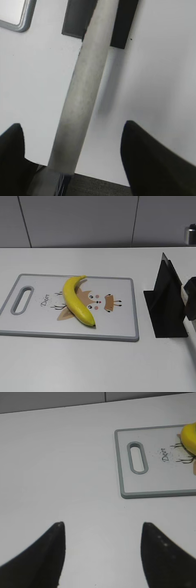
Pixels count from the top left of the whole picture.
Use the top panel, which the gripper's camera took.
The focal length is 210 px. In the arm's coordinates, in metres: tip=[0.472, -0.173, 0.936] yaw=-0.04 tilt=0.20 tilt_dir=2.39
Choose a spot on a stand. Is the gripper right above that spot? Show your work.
Stand: at (79, 16)
Going straight down, the gripper lands at: (74, 136)
Gap right in the picture ≈ -0.014 m, after correcting for the viewing angle (in raw pixels, the point is right of the landing spot)
Gap up in the picture ≈ 0.075 m
Picture right, in the arm's axes = (cos(yaw), sin(yaw)) = (cos(-0.04), sin(-0.04)) = (0.999, -0.040)
Picture up, in the arm's axes = (-sin(yaw), cos(yaw)) = (0.040, 0.999)
Move = gap right × picture right + gap up × picture up = -0.014 × (0.999, -0.040) + 0.075 × (0.040, 0.999) = (-0.011, 0.075) m
New position = tip + move = (0.472, -0.173) + (-0.011, 0.075) = (0.461, -0.098) m
Length of the move = √((-0.011)² + 0.075²) = 0.076 m
Lined up (within 0.02 m)? 0.076 ≥ 0.02, so no
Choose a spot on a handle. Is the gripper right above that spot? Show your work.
Handle: at (81, 92)
Going straight down, the gripper lands at: (74, 136)
Gap right in the picture ≈ 0.004 m
Gap up in the picture ≈ 0.026 m
Picture right, in the arm's axes = (cos(yaw), sin(yaw)) = (cos(-0.04), sin(-0.04)) = (0.999, -0.040)
Picture up, in the arm's axes = (-sin(yaw), cos(yaw)) = (0.040, 0.999)
Move = gap right × picture right + gap up × picture up = 0.004 × (0.999, -0.040) + 0.026 × (0.040, 0.999) = (0.005, 0.026) m
New position = tip + move = (0.472, -0.173) + (0.005, 0.026) = (0.477, -0.147) m
Length of the move = √(0.005² + 0.026²) = 0.026 m
Lined up (within 0.02 m)? 0.026 ≥ 0.02, so no
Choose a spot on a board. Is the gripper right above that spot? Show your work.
Board: at (18, 23)
Going straight down, the gripper lands at: (74, 136)
Gap right in the picture ≈ -0.086 m
Gap up in the picture ≈ 0.067 m
Picture right, in the arm's axes = (cos(yaw), sin(yaw)) = (cos(-0.04), sin(-0.04)) = (0.999, -0.040)
Picture up, in the arm's axes = (-sin(yaw), cos(yaw)) = (0.040, 0.999)
Move = gap right × picture right + gap up × picture up = -0.086 × (0.999, -0.040) + 0.067 × (0.040, 0.999) = (-0.083, 0.070) m
New position = tip + move = (0.472, -0.173) + (-0.083, 0.070) = (0.389, -0.103) m
Length of the move = √((-0.083)² + 0.070²) = 0.109 m
Lined up (within 0.02 m)? 0.109 ≥ 0.02, so no
